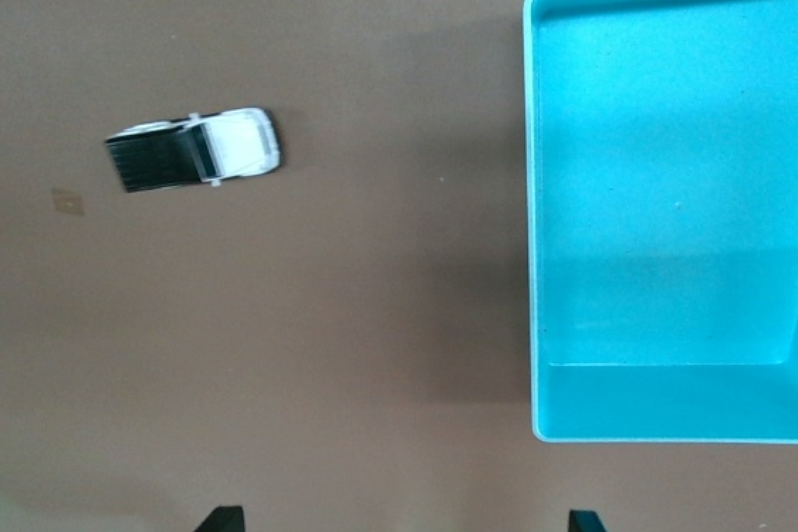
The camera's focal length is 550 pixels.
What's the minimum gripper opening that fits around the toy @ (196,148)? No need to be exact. About 5 centimetres.
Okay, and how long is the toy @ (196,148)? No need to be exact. Around 14 centimetres long.
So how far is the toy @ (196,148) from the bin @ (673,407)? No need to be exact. About 44 centimetres apart.
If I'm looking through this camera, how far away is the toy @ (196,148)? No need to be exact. Its depth is about 44 centimetres.
